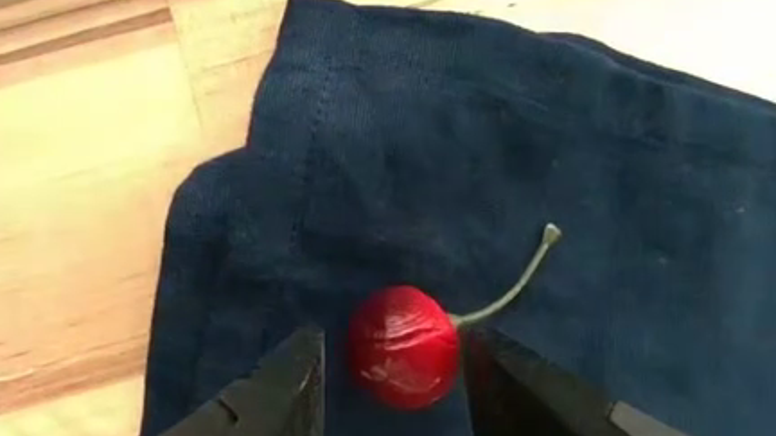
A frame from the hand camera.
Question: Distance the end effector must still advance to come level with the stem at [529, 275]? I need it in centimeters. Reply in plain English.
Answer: Depth-wise, along the approach, the stem at [529, 275] lies in front of the fingers by 1.6 cm.

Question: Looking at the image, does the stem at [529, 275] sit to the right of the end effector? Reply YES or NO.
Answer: YES

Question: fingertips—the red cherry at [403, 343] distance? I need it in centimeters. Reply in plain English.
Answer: From the fingertips, the distance to the red cherry at [403, 343] comes to 0.4 cm.

